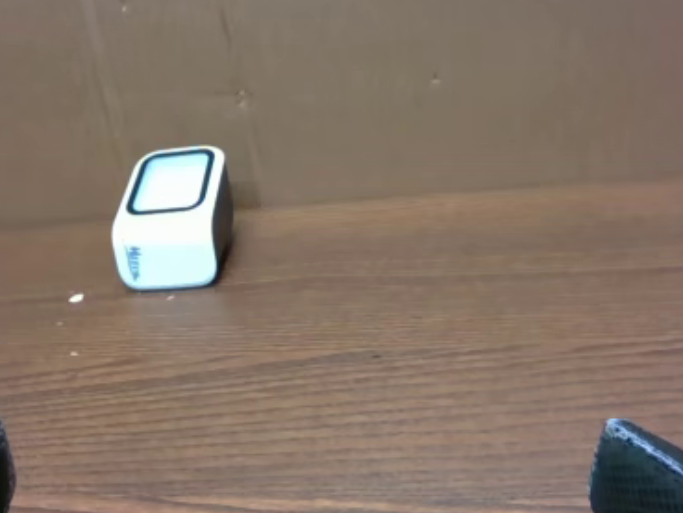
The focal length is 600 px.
- Now find how far the spot at (304, 117) is from the spot at (408, 78). Report lengths in millimetres.
= 109
- How far back from the lens is the spot at (293, 276) (millimetres)?
= 509
- Depth reading at the spot at (304, 117) (millimetres)?
= 600
